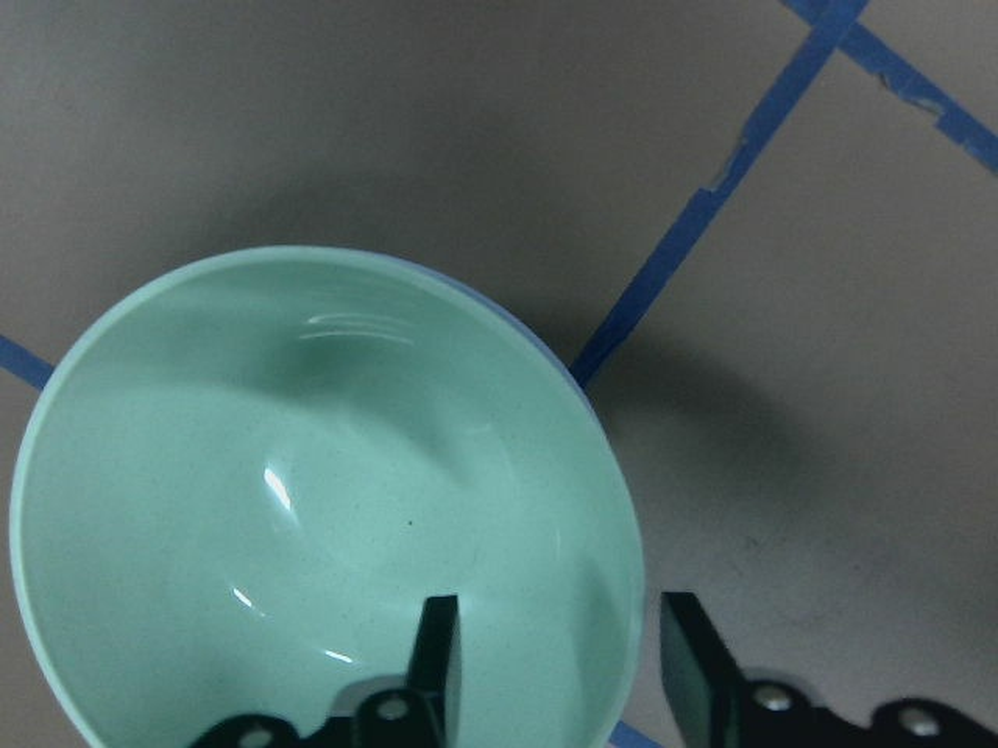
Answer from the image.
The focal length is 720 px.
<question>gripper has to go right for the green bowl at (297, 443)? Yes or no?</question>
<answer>No</answer>
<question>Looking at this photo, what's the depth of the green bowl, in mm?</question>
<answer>237 millimeters</answer>
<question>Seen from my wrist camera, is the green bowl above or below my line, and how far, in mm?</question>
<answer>27 millimeters up</answer>
